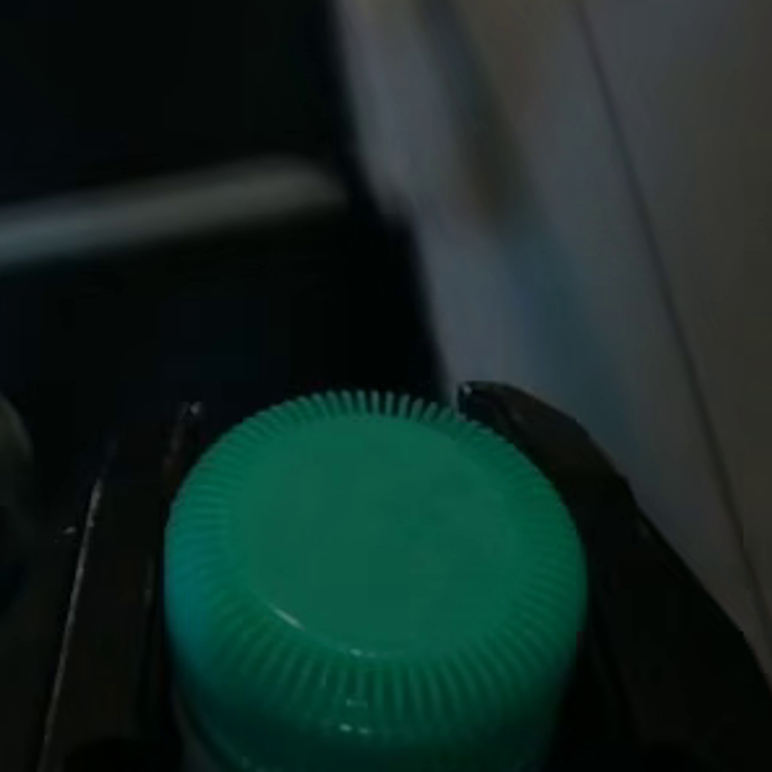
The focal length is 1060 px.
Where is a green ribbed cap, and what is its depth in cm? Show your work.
Location: (379, 567)
Endpoints: (168, 611), (582, 611)
Size in the image = 582 − 168 = 414 px
True size ≈ 2.7 cm
Distance = focal length × true size ÷ size in the image = 1060 × 2.7 ÷ 414 = 6.9 cm
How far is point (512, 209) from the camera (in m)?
0.864
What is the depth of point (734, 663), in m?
0.069
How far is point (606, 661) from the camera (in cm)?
7.0
